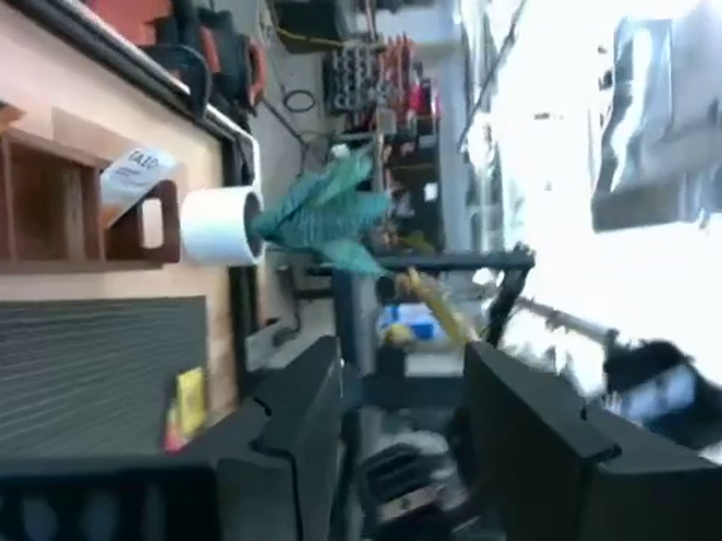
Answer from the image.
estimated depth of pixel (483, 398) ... 9.3 cm
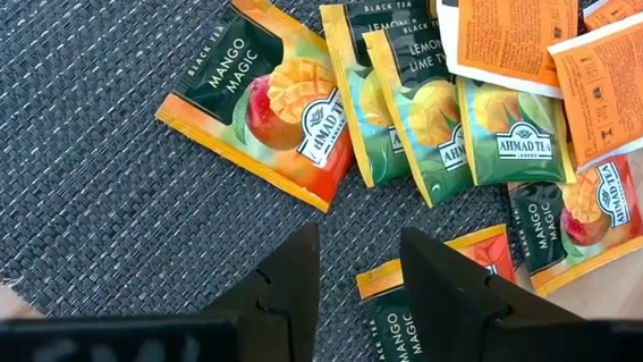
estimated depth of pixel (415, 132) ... 15.2 cm
